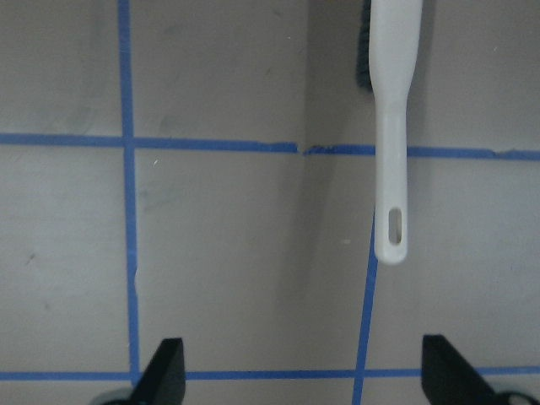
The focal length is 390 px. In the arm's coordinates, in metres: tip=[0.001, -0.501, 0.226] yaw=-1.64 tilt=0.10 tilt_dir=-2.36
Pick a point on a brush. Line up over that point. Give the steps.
Brush: at (396, 126)
Spot straight below the gripper: (267, 225)
Error right in the image ~ 0.095 m
Error up in the image ~ 0.089 m
Image right, in the arm's axes = (cos(yaw), sin(yaw)) = (cos(-1.64), sin(-1.64)) = (-0.069, -0.998)
Image up, in the arm's axes = (-sin(yaw), cos(yaw)) = (0.998, -0.069)
Move = error right * image right + error up * image up = 0.095 * (-0.069, -0.998) + 0.089 * (0.998, -0.069) = (0.082, -0.101) m
Target = tip + move = (0.001, -0.501) + (0.082, -0.101) = (0.083, -0.602) m
Length of the move = sqrt(0.082**2 + (-0.101)**2) = 0.130 m
Lined up before the move (within 0.02 m)? 0.130 >= 0.02, so no
